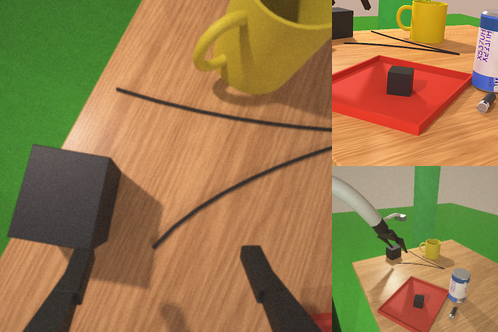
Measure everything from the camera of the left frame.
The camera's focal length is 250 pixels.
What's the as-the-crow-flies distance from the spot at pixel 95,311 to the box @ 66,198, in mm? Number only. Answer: 111
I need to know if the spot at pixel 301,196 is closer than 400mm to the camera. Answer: yes
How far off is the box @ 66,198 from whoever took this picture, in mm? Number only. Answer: 162
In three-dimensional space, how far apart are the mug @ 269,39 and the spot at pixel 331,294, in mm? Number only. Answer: 219
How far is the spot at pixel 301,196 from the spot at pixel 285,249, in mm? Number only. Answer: 52
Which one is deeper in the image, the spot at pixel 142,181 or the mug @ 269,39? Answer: spot at pixel 142,181
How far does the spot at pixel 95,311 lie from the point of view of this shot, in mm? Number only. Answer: 206
